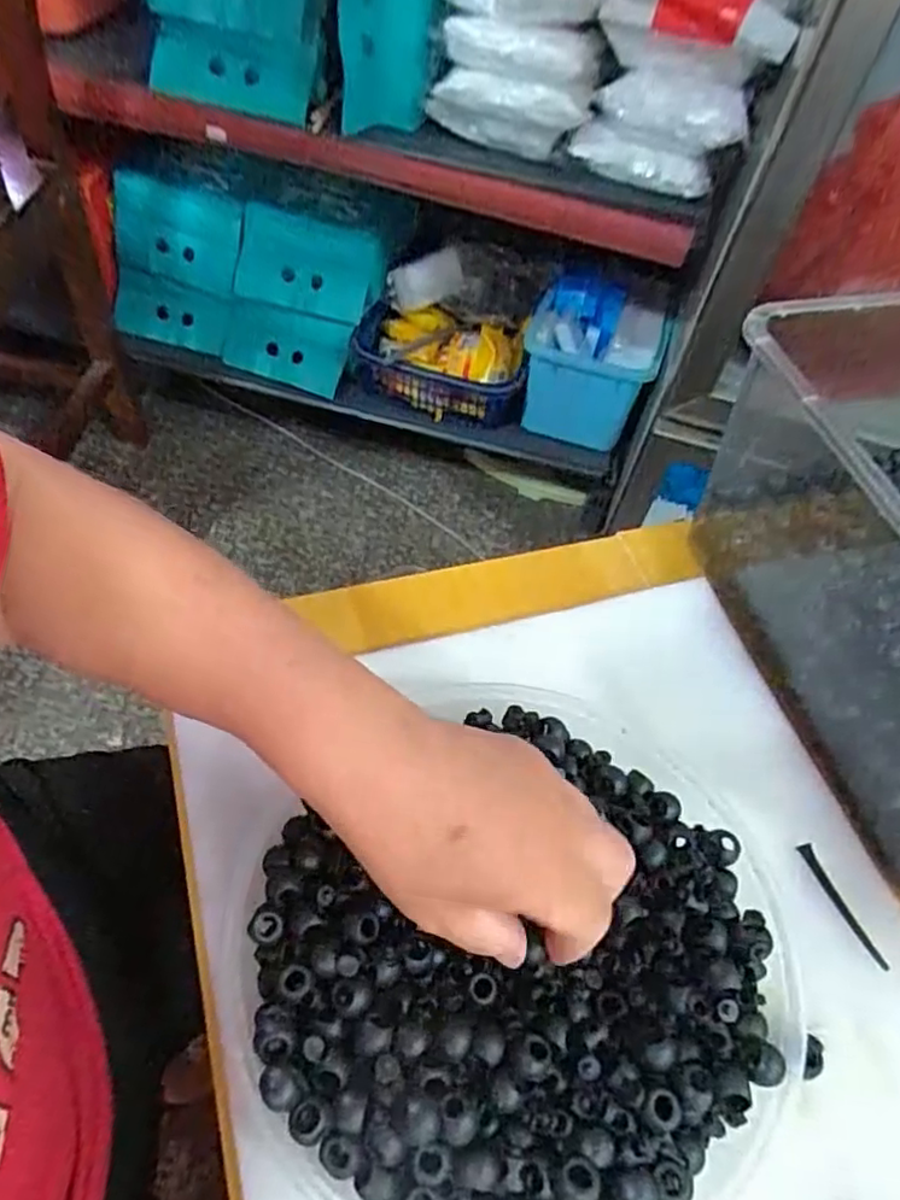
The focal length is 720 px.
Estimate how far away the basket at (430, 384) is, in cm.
112.5
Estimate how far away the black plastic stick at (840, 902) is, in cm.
34.8
